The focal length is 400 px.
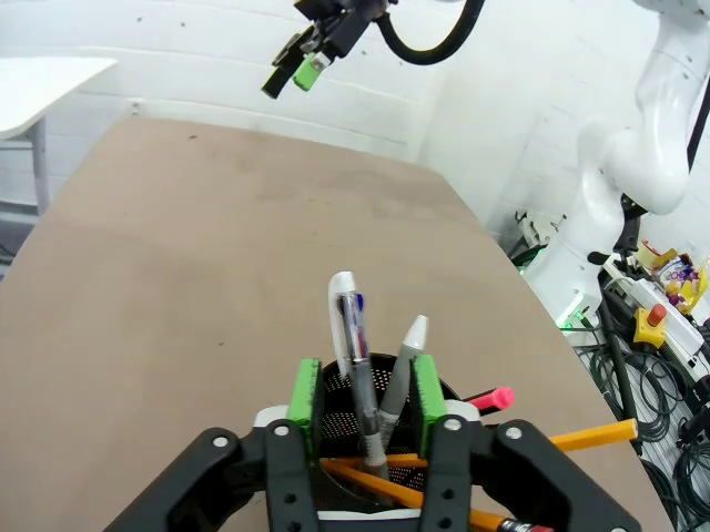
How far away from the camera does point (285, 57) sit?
1.447ft

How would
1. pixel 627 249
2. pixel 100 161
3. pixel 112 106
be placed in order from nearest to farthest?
pixel 100 161
pixel 627 249
pixel 112 106

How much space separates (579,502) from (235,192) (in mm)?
464

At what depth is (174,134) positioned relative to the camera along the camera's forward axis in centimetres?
54.3

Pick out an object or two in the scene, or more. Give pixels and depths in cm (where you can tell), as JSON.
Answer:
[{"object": "silver-white pen", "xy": [346, 331]}, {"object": "holder", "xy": [342, 426], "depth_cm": 18.3}, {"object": "yellow-orange pencil", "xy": [588, 437]}]

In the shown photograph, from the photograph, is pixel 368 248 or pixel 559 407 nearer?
pixel 559 407

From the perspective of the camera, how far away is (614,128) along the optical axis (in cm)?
55.2

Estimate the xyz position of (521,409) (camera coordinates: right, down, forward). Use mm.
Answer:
(150, 123, 325)

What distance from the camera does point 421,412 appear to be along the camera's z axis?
4.57 inches

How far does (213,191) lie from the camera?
1.477 feet

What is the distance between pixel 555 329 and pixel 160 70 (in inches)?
61.26

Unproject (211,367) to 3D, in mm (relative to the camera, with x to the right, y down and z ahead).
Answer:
(-102, 68, 269)

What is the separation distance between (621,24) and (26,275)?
241.7 centimetres

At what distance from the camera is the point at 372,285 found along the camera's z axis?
403 millimetres

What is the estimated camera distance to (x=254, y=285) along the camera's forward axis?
350 millimetres

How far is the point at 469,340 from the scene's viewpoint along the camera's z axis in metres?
0.380

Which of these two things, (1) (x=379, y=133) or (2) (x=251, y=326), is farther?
(1) (x=379, y=133)

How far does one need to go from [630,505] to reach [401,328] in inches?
11.23
